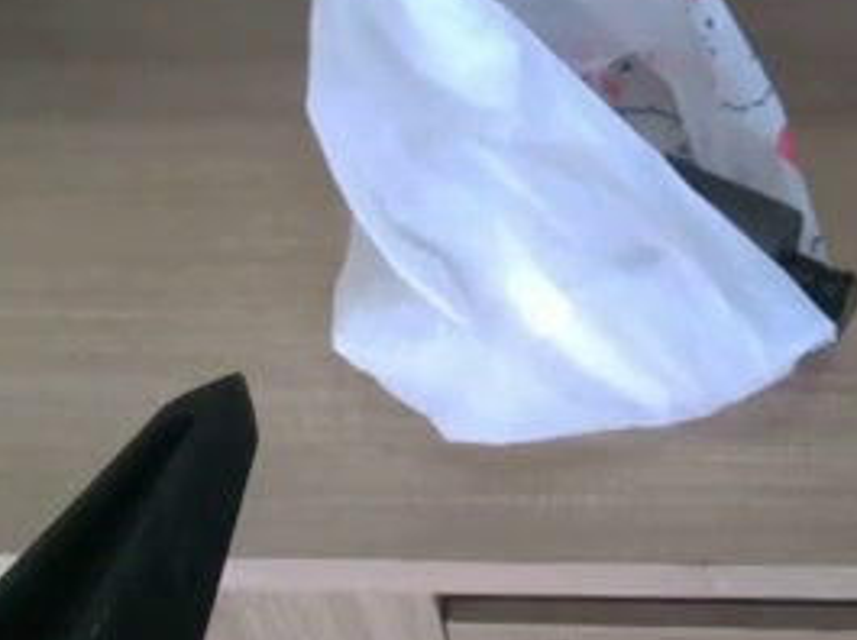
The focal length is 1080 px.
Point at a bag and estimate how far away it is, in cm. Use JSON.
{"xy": [561, 302], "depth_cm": 42.3}
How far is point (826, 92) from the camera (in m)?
0.585
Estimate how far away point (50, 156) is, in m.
0.558
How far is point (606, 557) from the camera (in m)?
0.432
